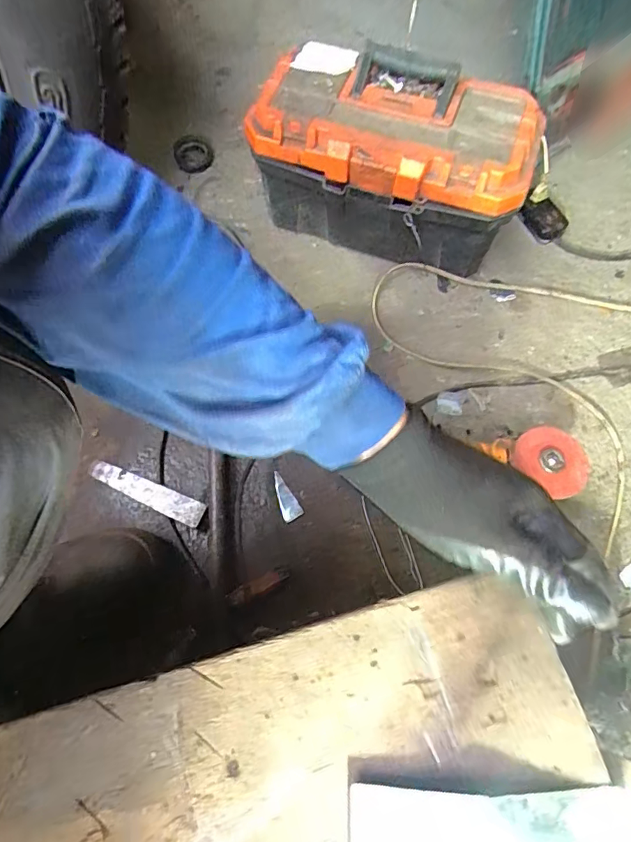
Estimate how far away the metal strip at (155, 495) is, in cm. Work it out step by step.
Edge pixels: (91, 466), (202, 518)
True span: about 16.2 cm
Apparent span = sqrt((202 - 91)^2 + (518 - 466)^2) = 123 px
Focal length: about 490 px
Depth = focal length * true span / apparent span = 490 * 16.2 / 123 = 64.5 cm
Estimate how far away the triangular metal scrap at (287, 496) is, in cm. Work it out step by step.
Edge pixels: (273, 471), (300, 517)
True span: about 7.0 cm
Apparent span = sqrt((300 - 273)^2 + (517 - 471)^2) = 53 px
Depth = focal length * true span / apparent span = 490 * 7.0 / 53 = 64.7 cm
